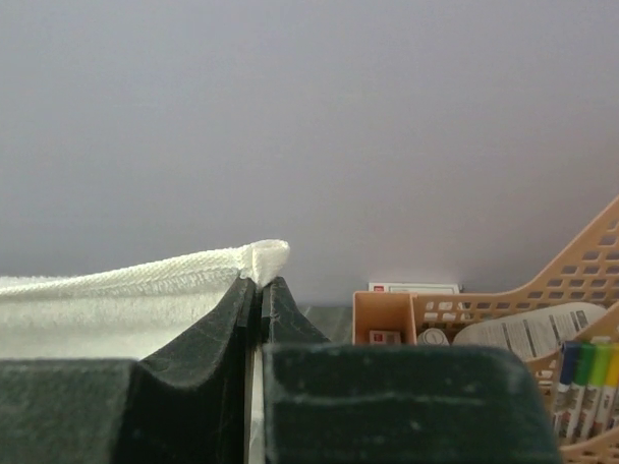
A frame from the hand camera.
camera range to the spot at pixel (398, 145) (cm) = 42.5
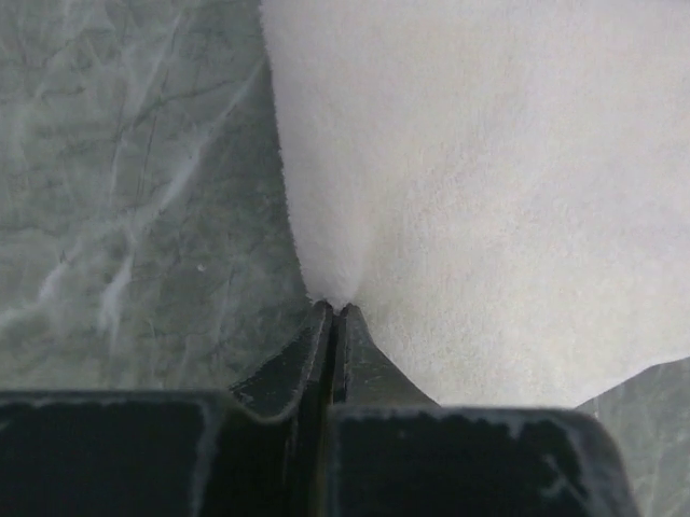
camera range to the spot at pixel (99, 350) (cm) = 12.9
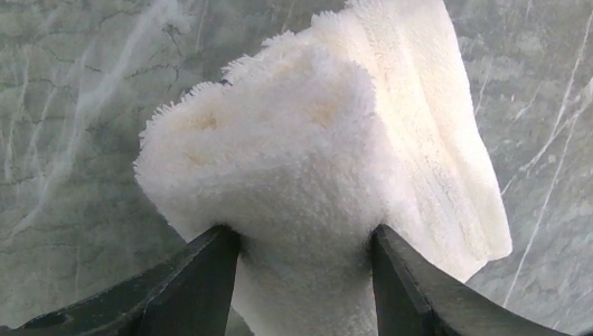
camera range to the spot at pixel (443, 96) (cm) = 18.1
